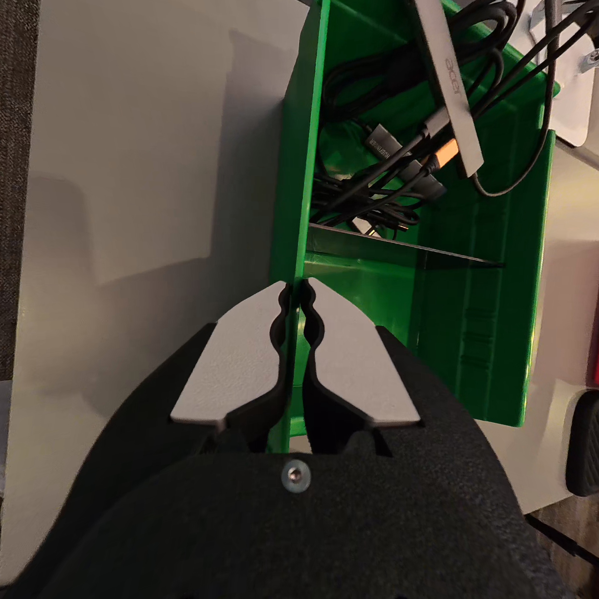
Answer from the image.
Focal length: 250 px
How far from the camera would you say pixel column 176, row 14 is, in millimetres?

188mm

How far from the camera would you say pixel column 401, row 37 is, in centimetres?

17cm

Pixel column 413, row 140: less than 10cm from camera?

No

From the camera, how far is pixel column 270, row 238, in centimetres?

22cm

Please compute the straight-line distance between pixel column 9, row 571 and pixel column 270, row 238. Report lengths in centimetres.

30cm

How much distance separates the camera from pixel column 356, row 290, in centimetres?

26cm

